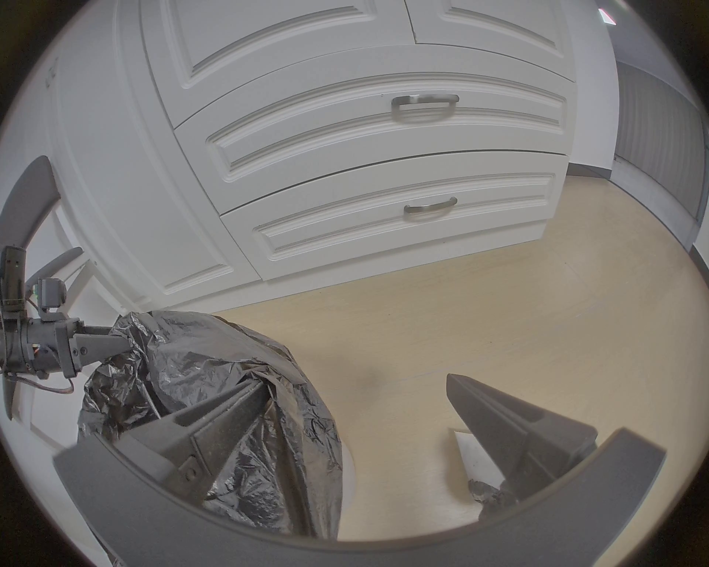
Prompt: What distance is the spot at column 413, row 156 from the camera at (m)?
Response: 0.276

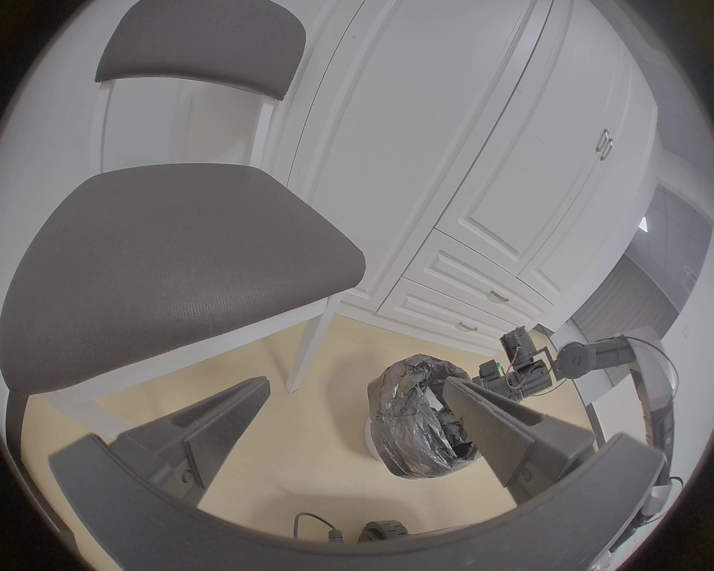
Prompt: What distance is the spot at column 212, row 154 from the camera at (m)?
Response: 0.373

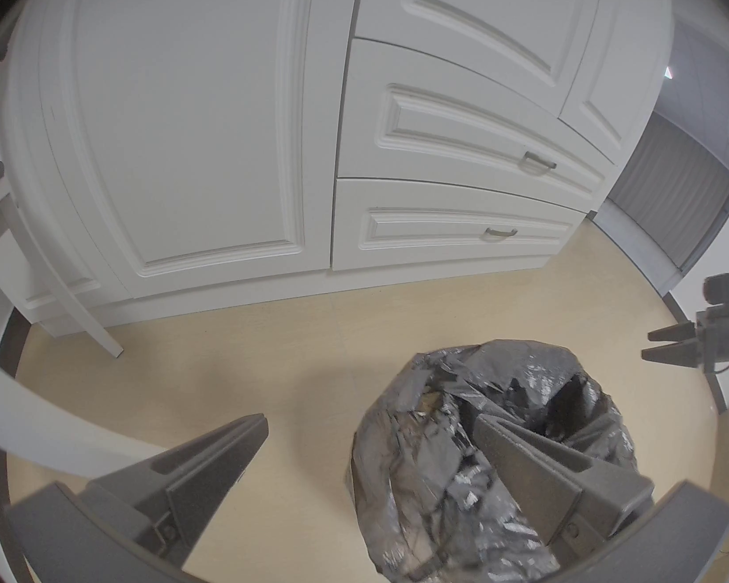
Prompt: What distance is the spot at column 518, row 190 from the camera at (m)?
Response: 0.409

